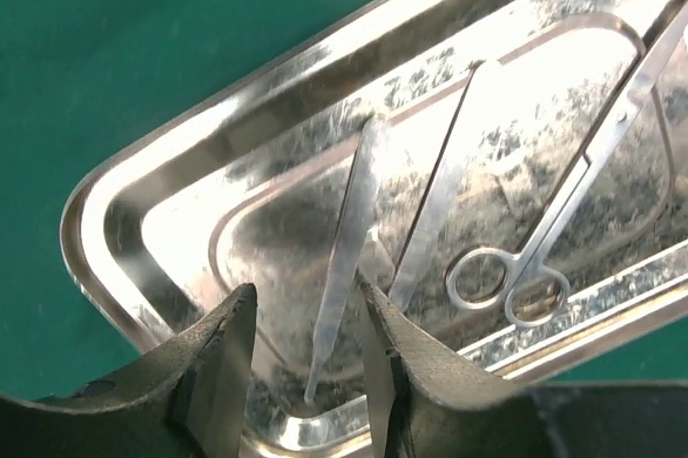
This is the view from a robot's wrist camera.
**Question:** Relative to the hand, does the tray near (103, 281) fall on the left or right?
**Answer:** left

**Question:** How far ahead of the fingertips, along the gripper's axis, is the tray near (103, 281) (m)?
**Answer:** 0.014

